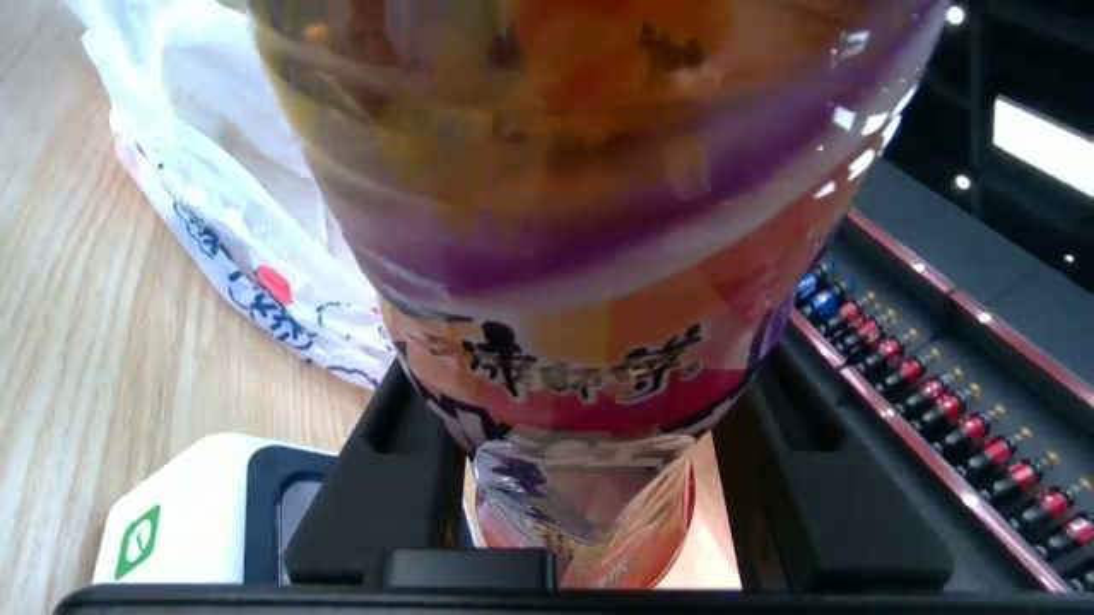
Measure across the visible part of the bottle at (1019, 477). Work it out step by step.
True size: about 20.8 cm
Opposite edges: (985, 497), (1056, 456)
Apparent size = sqrt((1056 - 985)^2 + (497 - 456)^2) = 82 px
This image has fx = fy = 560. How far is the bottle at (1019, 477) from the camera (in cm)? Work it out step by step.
Distance from the camera = focal length * true size / apparent size = 560 * 20.8 / 82 = 142.0 cm
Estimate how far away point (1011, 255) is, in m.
1.815
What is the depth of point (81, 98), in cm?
31.4
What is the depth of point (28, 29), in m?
0.322
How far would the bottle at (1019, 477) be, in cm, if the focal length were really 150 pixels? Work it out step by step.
Distance from the camera = focal length * true size / apparent size = 150 * 20.8 / 82 = 38.0 cm
